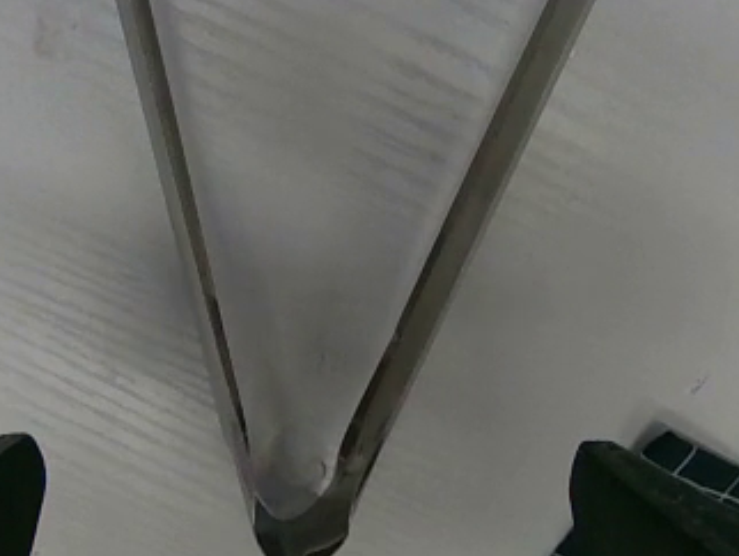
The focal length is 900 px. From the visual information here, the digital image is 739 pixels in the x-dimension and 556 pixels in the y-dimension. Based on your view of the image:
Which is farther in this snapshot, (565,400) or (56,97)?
(565,400)

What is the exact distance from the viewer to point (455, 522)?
0.698ft

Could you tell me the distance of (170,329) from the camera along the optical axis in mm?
198

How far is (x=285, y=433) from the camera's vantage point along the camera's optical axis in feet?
0.67

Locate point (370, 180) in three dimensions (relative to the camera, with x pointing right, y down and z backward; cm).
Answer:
(0.0, -2.0, -19.3)

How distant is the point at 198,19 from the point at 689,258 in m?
0.12

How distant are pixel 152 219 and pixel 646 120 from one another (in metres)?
0.11

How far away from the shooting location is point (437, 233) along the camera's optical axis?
0.645 feet

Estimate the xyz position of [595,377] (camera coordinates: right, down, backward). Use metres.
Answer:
(0.052, 0.023, -0.206)

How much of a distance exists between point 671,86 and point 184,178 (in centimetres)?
10.4

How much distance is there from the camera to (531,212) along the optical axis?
197 millimetres

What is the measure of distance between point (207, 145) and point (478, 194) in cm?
5.8

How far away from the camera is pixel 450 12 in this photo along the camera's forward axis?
0.19m

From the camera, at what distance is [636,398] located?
0.681ft

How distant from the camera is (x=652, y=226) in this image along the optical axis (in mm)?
199

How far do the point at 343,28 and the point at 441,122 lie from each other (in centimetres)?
2.8

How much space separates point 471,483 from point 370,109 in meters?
0.09

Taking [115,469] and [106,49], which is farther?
[115,469]

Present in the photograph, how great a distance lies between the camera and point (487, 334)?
20.2 cm

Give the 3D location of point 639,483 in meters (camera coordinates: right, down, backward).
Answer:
(0.036, 0.027, -0.119)
